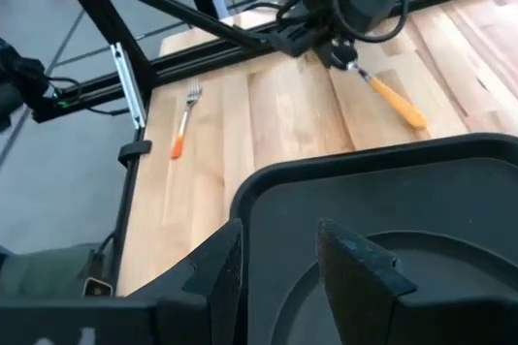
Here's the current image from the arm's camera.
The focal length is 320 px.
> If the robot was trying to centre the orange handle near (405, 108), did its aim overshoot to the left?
yes
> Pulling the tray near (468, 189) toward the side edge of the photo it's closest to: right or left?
right
